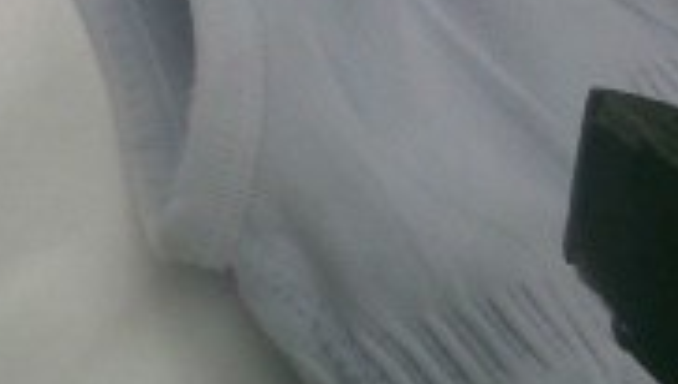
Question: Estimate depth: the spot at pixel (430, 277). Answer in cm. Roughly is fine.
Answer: Approx. 17 centimeters.

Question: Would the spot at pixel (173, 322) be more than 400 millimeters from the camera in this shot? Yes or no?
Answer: No.

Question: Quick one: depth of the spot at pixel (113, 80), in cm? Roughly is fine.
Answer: Approx. 18 centimeters.

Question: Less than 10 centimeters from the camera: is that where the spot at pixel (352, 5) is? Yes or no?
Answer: No.

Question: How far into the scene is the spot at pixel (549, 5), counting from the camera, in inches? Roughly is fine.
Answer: Approx. 9 inches.

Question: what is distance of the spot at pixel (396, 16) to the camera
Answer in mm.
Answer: Approx. 212 millimeters.

